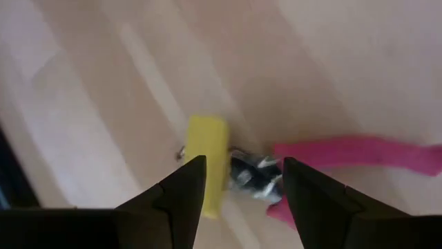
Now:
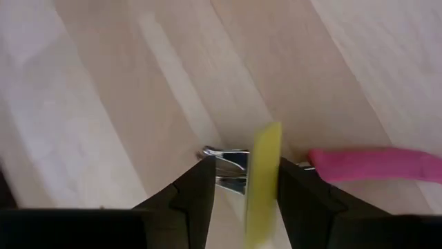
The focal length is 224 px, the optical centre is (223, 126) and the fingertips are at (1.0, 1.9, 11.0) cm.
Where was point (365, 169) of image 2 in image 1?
[329, 159]
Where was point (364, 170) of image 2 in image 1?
[328, 159]
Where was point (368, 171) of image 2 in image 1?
[332, 161]
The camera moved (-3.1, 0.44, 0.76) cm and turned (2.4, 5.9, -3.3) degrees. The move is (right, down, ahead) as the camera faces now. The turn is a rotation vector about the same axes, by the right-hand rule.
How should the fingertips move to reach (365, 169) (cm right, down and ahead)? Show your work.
Match in image 1: (329, 159)
Lens distortion: small
Without the rotation = (329, 159) rotated by (-2.4, -5.9, 3.3) degrees = (300, 172)
Shift in x = 300 - 365 = -65 px
Pixels from centre = 300 - 223 = 77 px
Depth = (focal length * move right - pixels from centre * move ahead) / shift = (224 * (-3.1) - 77 * 0.76) / (-65) = (-694.4 - 58.52) / (-65) = -752.92 / (-65) = 11.6 cm
Right of the camera = (x - centre x) * depth / focal length = (365 - 223) * 11.6 / 224 = 7.4 cm
Down from the camera = (y - centre y) * depth / focal length = (169 - 126) * 11.6 / 224 = 2.2 cm
From the fingertips = (right, down, depth) - fingertips = (7.4, 2.2, 11.6) - (1.0, 1.9, 11.0) = (6.4, 0.3, 0.6) cm
Would the fingertips close on that exact spot? no
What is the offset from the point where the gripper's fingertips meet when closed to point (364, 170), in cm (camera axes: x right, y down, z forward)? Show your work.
Match in image 1: (328, 159)
Lens distortion: small
Without the rotation = (328, 159) rotated by (-2.4, -5.9, 3.3) degrees = (300, 172)
Shift in x = 300 - 364 = -64 px
Pixels from centre = 300 - 223 = 77 px
Depth = (focal length * move right - pixels from centre * move ahead) / shift = (224 * (-3.1) - 77 * 0.76) / (-64) = (-694.4 - 58.52) / (-64) = -752.92 / (-64) = 11.8 cm
Right of the camera = (x - centre x) * depth / focal length = (364 - 223) * 11.8 / 224 = 7.4 cm
Down from the camera = (y - centre y) * depth / focal length = (170 - 126) * 11.8 / 224 = 2.3 cm
From the fingertips = (right, down, depth) - fingertips = (7.4, 2.3, 11.8) - (1.0, 1.9, 11.0) = (6.4, 0.4, 0.8) cm
Would the fingertips close on that exact spot? no
